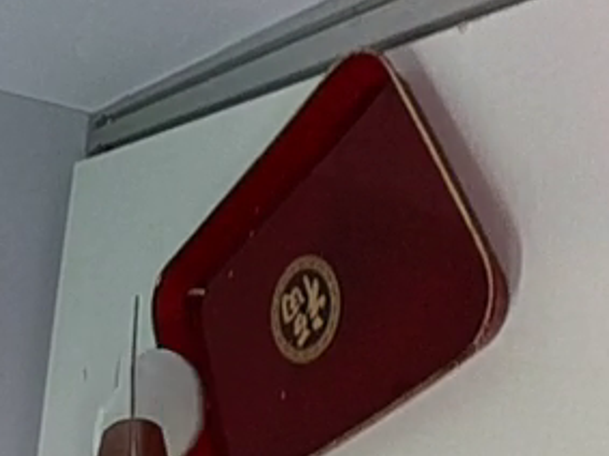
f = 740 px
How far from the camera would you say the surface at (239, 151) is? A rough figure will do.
47 centimeters.
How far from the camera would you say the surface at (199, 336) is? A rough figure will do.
47 centimeters.
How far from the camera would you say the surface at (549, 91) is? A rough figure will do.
29 centimeters.
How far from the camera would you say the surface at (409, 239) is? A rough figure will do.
34 centimeters.
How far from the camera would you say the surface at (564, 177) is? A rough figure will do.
28 centimeters.
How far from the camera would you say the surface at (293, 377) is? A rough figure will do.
39 centimeters.
